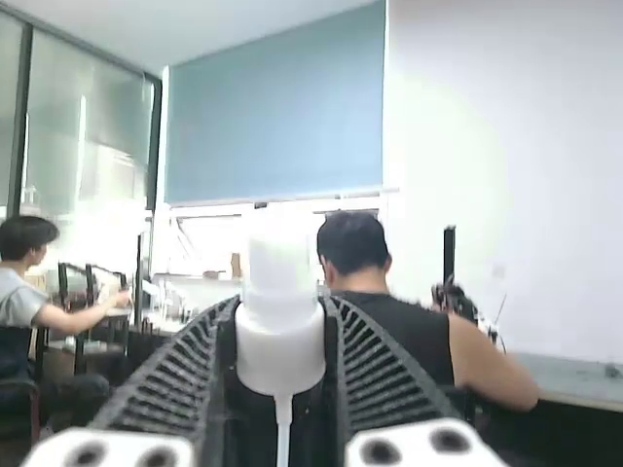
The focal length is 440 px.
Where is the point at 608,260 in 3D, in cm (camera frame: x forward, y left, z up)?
(169.8, -116.3, -12.3)

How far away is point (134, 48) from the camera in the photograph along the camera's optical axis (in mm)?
3182

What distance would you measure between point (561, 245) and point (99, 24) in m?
3.01

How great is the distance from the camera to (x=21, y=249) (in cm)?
181.5

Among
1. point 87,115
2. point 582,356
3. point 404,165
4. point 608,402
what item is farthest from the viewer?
point 87,115

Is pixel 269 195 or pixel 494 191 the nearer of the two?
pixel 494 191

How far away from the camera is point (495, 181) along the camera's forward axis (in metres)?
1.97

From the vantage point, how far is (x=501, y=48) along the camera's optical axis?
200.2 cm

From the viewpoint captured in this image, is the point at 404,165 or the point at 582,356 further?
the point at 404,165

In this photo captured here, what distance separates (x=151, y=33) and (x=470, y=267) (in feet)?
8.31

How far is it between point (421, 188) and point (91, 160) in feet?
7.71

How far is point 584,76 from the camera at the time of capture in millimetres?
1806

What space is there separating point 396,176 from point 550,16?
3.100 ft

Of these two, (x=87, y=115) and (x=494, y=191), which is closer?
(x=494, y=191)

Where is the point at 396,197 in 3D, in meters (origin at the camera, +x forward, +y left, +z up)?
(2.233, -0.461, 0.158)

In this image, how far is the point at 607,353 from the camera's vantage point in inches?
65.93

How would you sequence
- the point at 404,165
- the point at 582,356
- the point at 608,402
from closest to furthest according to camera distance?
the point at 608,402 → the point at 582,356 → the point at 404,165

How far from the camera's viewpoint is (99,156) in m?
3.23

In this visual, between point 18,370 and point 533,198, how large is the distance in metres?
2.29

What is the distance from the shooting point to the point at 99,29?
298.6cm

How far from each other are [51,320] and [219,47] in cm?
212.7

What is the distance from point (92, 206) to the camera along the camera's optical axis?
3.18m

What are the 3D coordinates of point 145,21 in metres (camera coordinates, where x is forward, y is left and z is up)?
(2.872, 1.036, 1.336)
